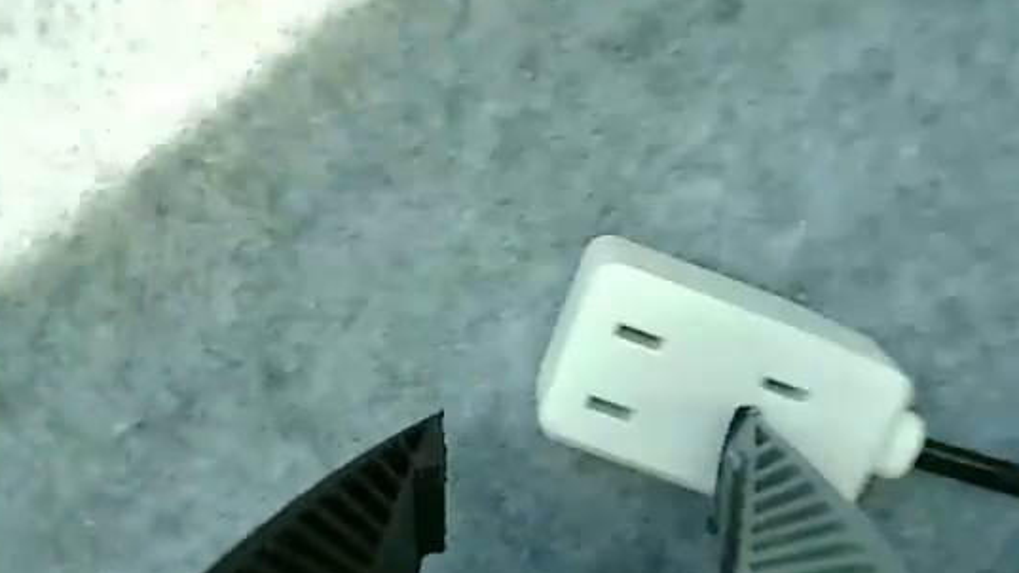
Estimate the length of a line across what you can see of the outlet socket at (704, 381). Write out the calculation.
Actual span ≈ 5.9 cm
Edge pixels: (554, 326), (916, 460)
Span in the image = √((916 − 554)² + (460 − 326)²) = 386 px
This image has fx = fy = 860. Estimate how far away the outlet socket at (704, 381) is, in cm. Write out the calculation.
Depth = focal length × actual span / span in the image = 860 × 5.9 / 386 = 13.1 cm
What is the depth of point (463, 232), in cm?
13.4
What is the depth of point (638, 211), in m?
0.131
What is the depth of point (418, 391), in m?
0.143
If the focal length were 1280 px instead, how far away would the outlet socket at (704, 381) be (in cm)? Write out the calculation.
Depth = focal length × actual span / span in the image = 1280 × 5.9 / 386 = 19.6 cm
